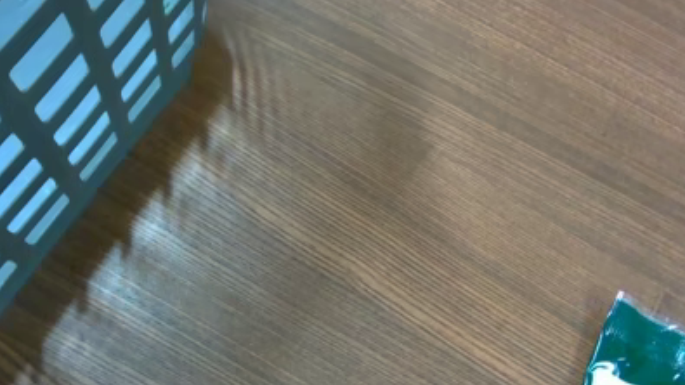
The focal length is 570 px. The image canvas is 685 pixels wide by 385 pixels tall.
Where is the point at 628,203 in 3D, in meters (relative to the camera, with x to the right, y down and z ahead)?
(0.178, 0.007, 0.345)

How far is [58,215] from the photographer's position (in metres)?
0.260

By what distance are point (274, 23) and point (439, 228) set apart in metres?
0.166

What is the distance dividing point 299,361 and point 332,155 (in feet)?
0.394

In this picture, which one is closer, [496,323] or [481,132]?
[496,323]

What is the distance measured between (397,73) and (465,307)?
0.497ft

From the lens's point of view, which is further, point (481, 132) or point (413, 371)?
point (481, 132)

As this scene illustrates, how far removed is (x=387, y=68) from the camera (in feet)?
1.184

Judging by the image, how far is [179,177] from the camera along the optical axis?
320 mm

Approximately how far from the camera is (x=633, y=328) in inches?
12.30

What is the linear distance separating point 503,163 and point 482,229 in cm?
4.6

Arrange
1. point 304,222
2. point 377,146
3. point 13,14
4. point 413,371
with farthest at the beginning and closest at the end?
1. point 377,146
2. point 304,222
3. point 413,371
4. point 13,14

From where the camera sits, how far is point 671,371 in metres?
0.306

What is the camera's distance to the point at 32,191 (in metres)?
0.221

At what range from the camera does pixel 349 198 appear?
12.84 inches

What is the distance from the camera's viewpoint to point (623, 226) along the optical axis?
13.35 inches

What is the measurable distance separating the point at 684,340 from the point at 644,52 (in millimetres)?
196

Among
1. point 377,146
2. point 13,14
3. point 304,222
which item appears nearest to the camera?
point 13,14

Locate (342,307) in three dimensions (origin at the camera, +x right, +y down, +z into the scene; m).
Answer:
(0.000, 0.063, 0.303)

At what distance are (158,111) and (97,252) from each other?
8.2 centimetres

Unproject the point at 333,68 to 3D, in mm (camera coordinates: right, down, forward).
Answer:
(-5, -77, 357)

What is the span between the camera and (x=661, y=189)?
0.352 m

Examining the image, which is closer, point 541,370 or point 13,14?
point 13,14
